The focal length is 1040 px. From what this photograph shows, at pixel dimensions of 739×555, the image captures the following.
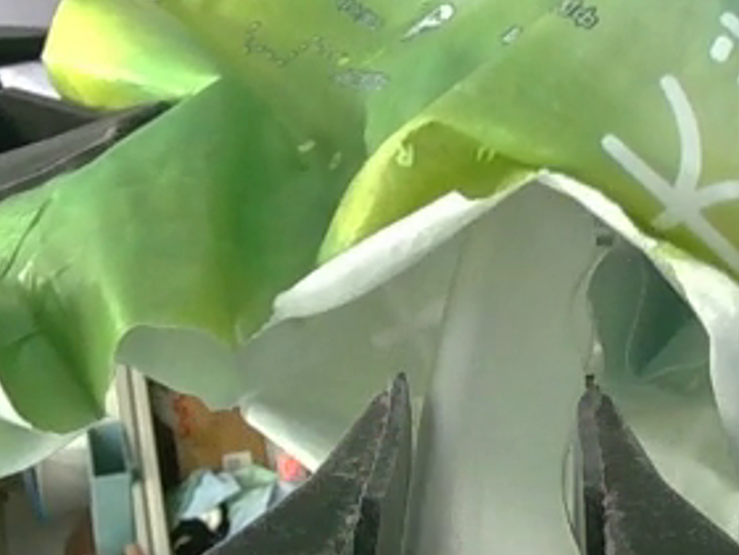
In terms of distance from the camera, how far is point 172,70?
0.218 m

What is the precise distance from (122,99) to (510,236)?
108 mm

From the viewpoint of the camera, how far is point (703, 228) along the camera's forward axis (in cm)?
15.0

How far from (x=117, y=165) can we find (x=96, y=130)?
21 mm

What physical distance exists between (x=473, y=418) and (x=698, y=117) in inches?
2.57

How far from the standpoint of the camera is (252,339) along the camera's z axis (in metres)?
0.168

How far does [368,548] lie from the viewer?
98mm

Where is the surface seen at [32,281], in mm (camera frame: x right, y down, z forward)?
(-56, 1, 186)

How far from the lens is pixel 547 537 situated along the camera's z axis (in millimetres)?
114

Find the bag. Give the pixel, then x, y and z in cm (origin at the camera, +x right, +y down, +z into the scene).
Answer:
(671, 33), at (5.0, -4.1, 16.7)

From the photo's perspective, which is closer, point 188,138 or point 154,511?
point 188,138

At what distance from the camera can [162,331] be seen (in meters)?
0.177

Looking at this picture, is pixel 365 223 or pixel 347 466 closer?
pixel 347 466

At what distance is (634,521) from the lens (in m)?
0.092

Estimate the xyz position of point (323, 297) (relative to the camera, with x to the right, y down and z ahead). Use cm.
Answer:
(-0.7, 0.3, 16.1)

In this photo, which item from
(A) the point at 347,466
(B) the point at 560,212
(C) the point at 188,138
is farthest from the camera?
(C) the point at 188,138

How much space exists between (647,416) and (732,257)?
27mm

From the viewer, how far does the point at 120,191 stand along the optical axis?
186 mm
